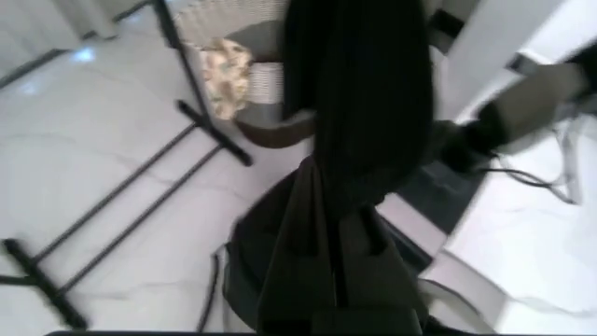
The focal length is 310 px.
What's the camera depth reading for point (161, 176)?
a) 108.7cm
b) 214.0cm
c) 421.6cm
a) 108.7cm
Point (63, 245) is how far from the camera?
a) 96.8cm
b) 14.5cm
c) 27.3cm
d) 51.4cm
a) 96.8cm
I need the actual distance from point (214, 166) to point (136, 102), not the on-screen one.
a) 44.5cm
b) 76.8cm
c) 132.6cm
a) 44.5cm
What depth would a depth sensor at the camera report for point (214, 166)?
a) 78.5cm
b) 111.6cm
c) 55.3cm
b) 111.6cm
Which is at a greater distance from the camera, point (425, 210) or point (136, 102)?
a) point (136, 102)
b) point (425, 210)
a) point (136, 102)
Do you think point (84, 38) or point (518, 162) is closer to the camera?
a) point (84, 38)
b) point (518, 162)
b) point (518, 162)
